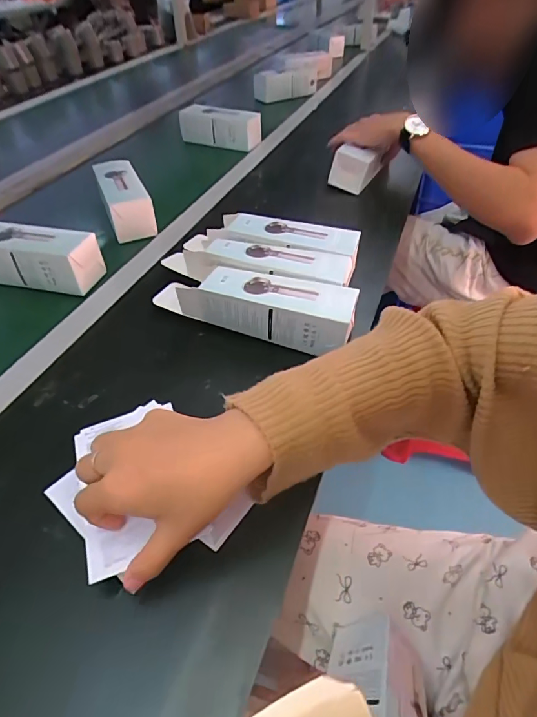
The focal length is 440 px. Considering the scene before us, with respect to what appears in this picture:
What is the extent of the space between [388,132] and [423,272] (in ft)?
0.926

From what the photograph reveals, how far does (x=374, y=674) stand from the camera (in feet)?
1.171

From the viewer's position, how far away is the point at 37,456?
1.267 ft

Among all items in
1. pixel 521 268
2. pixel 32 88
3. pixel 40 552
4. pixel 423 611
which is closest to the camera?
pixel 40 552

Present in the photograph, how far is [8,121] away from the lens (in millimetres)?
1163

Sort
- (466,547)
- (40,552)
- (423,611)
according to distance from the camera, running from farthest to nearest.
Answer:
(466,547) → (423,611) → (40,552)

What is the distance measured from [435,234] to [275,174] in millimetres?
351

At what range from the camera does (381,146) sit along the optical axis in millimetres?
736

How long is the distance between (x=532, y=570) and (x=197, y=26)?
2.109m

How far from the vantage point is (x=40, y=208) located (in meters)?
0.784

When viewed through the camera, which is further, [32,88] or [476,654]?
[32,88]

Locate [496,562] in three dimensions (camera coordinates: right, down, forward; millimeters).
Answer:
(222, 198, 424)

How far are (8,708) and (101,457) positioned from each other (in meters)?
0.160

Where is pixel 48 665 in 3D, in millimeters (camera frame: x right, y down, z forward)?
(-145, 201, 287)

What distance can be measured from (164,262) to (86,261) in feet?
0.310

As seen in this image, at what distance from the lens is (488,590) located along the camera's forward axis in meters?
0.407

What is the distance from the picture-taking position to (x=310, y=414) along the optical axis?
28.6cm

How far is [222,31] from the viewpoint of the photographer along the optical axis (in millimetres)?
1535

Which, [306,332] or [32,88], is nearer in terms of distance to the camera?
[306,332]

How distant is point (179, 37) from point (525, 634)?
84.81 inches

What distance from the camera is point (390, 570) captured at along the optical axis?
0.437 metres

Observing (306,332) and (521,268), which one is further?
(521,268)

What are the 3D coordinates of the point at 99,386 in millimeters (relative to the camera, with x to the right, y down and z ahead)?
(-172, 29, 445)
